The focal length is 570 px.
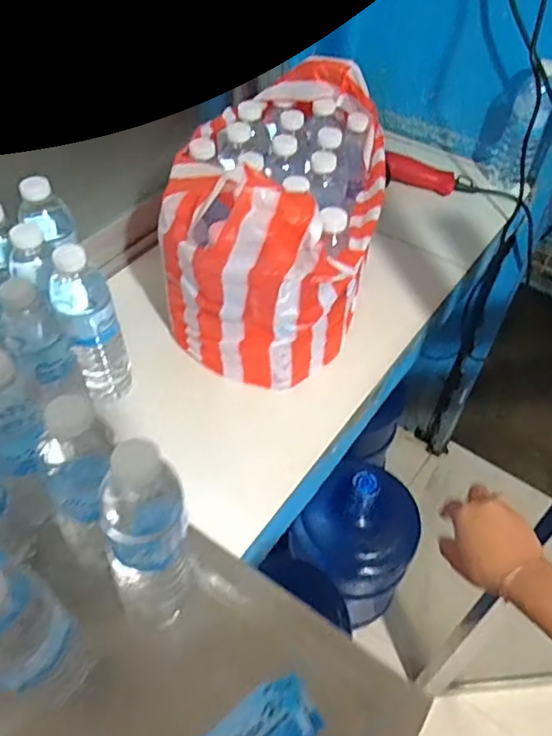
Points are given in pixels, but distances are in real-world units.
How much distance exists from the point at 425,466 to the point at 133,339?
1135 mm

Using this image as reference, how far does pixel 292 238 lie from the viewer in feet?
1.794

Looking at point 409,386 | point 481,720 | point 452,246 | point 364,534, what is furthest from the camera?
point 409,386

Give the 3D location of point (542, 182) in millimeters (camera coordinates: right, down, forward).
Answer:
(470, -327, 1005)

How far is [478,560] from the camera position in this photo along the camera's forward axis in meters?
0.510

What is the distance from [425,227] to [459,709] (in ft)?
3.427

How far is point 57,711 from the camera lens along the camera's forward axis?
49.7 cm

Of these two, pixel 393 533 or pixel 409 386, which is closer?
pixel 393 533

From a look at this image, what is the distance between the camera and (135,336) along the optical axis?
2.506ft

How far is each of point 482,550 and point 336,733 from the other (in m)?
0.195

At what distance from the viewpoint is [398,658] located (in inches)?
50.71

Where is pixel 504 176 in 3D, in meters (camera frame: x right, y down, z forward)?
(0.412, -0.344, 1.028)

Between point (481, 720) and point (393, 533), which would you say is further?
point (481, 720)

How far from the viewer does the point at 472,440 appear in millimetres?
1785

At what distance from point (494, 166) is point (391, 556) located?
751mm

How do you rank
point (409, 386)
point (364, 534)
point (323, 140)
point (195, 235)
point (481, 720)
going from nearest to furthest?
point (195, 235)
point (323, 140)
point (364, 534)
point (481, 720)
point (409, 386)

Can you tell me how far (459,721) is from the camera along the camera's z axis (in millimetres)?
1247

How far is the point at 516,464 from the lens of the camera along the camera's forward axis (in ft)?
5.721

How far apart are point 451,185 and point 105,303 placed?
0.675 metres

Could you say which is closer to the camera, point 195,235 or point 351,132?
point 195,235

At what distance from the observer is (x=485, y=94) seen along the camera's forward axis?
100.9 centimetres

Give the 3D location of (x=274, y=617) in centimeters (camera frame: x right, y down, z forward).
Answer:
(-0.2, 22.2, 50.7)

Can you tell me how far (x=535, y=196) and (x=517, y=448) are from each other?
0.954 m
